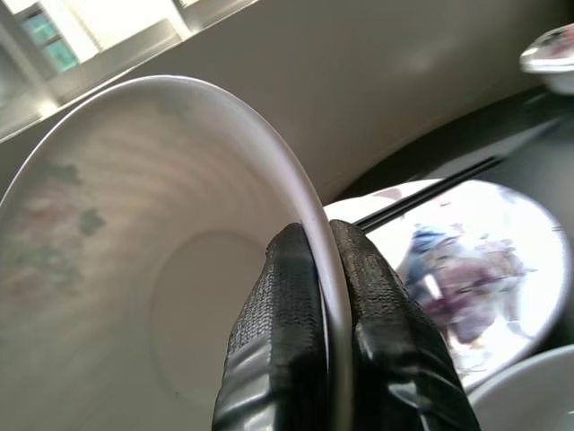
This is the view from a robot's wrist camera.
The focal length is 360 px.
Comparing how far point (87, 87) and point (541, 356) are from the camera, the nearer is point (541, 356).
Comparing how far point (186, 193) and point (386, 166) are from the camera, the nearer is point (186, 193).
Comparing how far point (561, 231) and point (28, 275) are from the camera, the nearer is point (28, 275).
